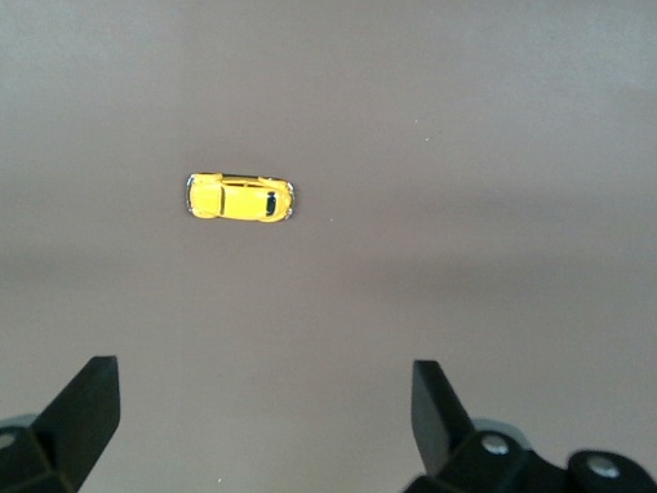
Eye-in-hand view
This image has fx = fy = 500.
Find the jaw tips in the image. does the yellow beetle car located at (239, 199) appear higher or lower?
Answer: higher
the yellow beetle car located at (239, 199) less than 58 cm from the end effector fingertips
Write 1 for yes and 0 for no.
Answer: 1
